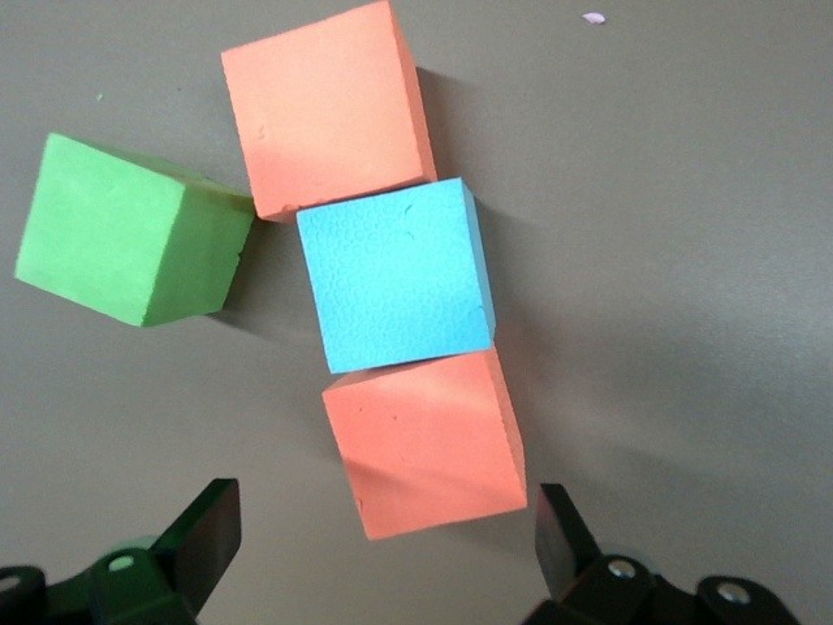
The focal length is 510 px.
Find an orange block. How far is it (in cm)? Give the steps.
Location: (326, 91)
Opposite edges: (305, 26), (352, 197)
Size in the image = √((352 - 305)² + (197 - 26)²) = 177 px
True size ≈ 6.0 cm
Distance from the camera = focal length · true size / size in the image = 510 · 6.0 / 177 = 17.3 cm
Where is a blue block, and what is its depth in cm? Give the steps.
Location: (395, 259)
Opposite edges: (382, 194), (415, 359)
Size in the image = √((415 - 382)² + (359 - 194)²) = 168 px
True size ≈ 5.8 cm
Distance from the camera = focal length · true size / size in the image = 510 · 5.8 / 168 = 17.6 cm
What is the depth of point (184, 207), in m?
0.19
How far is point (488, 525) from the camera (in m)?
0.24
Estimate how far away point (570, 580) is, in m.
0.12
